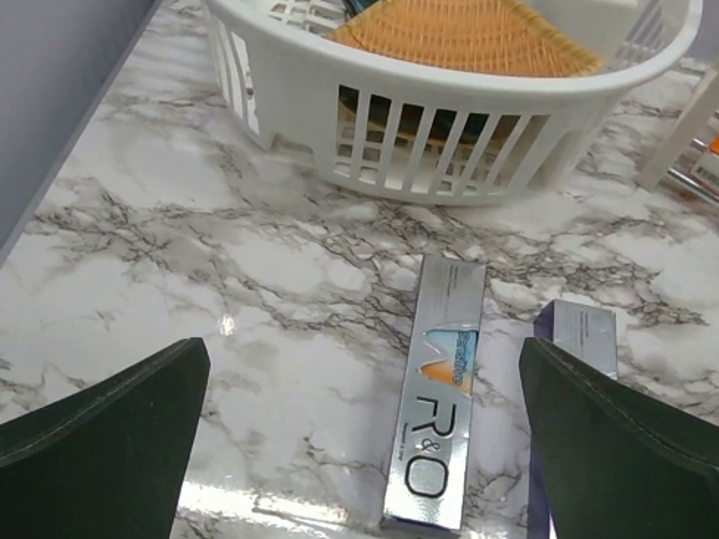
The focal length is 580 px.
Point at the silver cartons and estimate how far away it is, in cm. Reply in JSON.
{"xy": [433, 390], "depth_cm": 37.2}
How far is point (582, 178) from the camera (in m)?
0.540
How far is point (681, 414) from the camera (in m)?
0.090
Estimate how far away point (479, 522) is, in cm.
37.3
